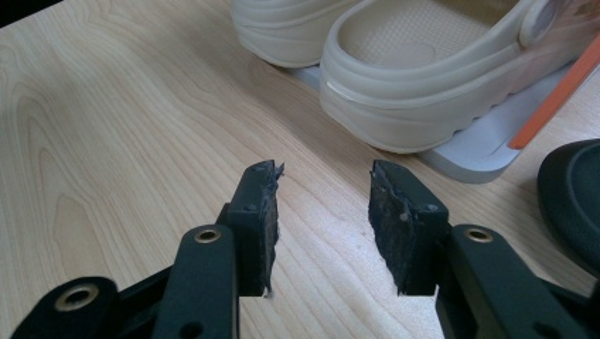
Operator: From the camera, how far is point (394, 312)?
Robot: About 14.4 cm.
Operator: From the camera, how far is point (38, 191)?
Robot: About 21.8 cm.
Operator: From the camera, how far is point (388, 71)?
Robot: About 14.1 cm.
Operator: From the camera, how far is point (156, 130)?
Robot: About 23.6 cm.
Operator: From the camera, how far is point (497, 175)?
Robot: About 17.2 cm.
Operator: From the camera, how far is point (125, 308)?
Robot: About 6.1 cm.
